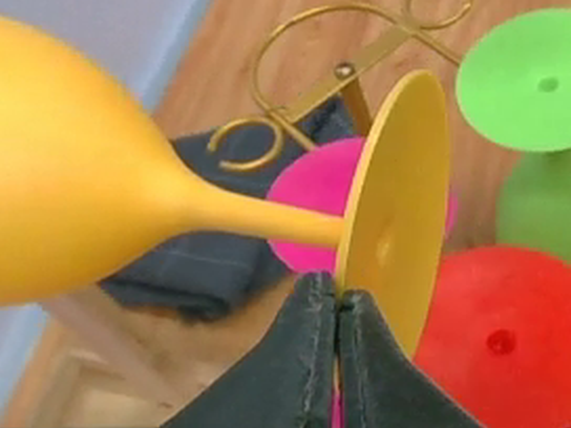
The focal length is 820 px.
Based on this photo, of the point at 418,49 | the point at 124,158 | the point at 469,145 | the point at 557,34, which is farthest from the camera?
the point at 418,49

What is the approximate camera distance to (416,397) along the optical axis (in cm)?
9.3

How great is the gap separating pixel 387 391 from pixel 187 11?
3.137 ft

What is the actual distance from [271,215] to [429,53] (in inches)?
26.88

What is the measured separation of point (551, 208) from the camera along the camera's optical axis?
1.266ft

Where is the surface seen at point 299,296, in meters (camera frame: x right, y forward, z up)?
(0.002, 0.137, -0.014)

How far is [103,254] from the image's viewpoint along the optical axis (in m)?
0.195

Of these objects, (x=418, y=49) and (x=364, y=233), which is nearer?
(x=364, y=233)

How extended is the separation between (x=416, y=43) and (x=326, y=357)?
0.768 metres

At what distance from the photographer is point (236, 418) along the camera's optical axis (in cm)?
8.7

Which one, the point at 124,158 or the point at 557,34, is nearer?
the point at 124,158

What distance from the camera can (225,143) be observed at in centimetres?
81.2

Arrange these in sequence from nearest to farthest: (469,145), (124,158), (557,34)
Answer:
(124,158) → (557,34) → (469,145)

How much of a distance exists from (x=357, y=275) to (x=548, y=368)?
13.3 cm

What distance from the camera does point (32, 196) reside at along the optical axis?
0.601 ft

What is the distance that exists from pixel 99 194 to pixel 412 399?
0.112 m

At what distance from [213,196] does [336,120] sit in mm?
606

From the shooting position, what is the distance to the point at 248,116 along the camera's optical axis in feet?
2.695

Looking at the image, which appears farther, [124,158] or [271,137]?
[271,137]

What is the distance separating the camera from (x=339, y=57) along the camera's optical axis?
2.846ft

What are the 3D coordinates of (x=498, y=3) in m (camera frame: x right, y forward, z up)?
(0.222, 0.836, 0.219)

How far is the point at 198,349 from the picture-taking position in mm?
721

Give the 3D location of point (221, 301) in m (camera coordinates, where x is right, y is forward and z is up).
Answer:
(-0.053, 0.703, -0.074)
